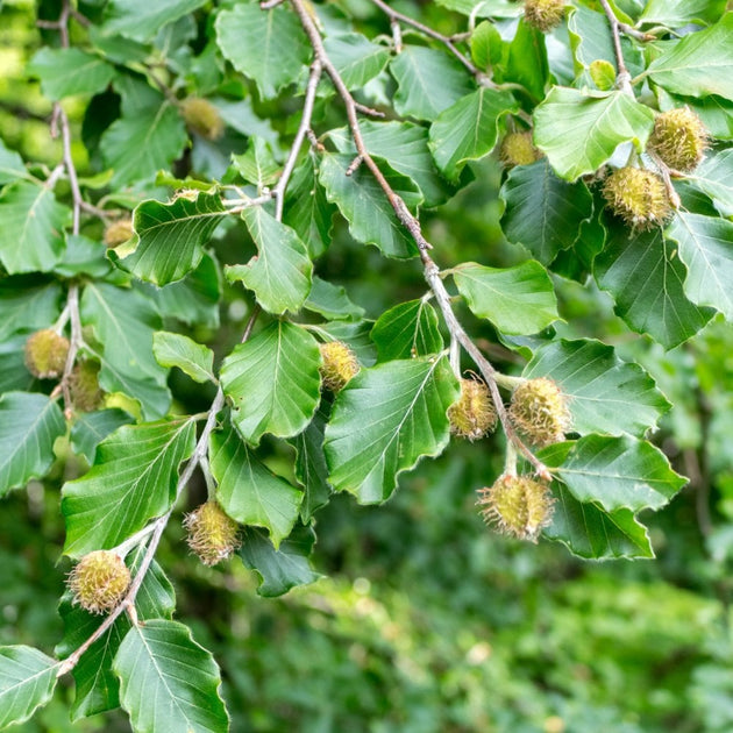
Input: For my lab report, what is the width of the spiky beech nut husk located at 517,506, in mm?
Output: The width of the spiky beech nut husk located at 517,506 is 26 mm.
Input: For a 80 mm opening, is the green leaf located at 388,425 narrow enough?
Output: yes
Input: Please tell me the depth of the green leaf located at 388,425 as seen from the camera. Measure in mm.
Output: The distance from the camera to the green leaf located at 388,425 is 433 mm.
